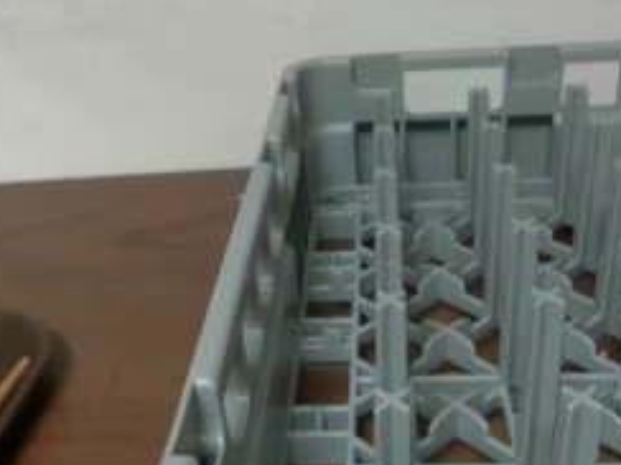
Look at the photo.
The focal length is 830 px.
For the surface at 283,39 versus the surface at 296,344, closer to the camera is the surface at 296,344.
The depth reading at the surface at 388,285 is 12.0 inches.
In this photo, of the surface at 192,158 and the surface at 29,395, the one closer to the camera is the surface at 29,395.
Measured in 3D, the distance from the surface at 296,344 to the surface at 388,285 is 3.8 inches.
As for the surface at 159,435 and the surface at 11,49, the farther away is the surface at 11,49.
